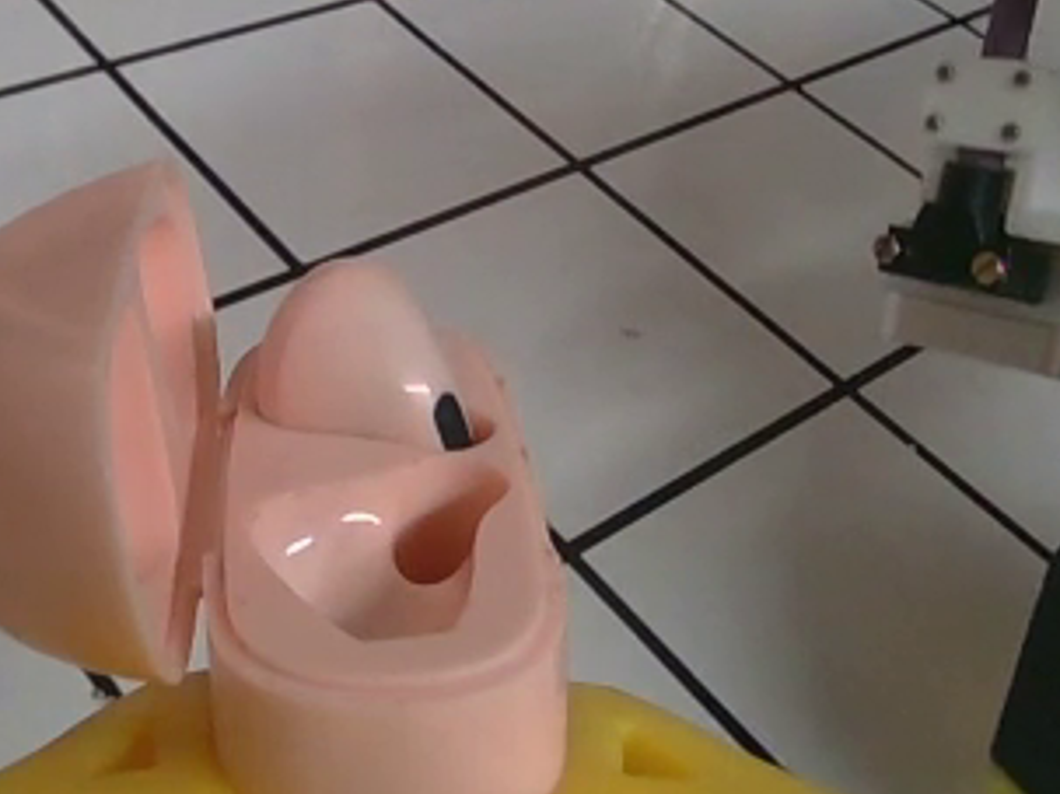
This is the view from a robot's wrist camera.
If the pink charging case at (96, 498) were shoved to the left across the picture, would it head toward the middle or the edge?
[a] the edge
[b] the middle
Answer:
a
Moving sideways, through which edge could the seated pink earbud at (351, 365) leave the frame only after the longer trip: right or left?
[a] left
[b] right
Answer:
b
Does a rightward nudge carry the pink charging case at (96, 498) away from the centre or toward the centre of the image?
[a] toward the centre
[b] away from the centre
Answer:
a
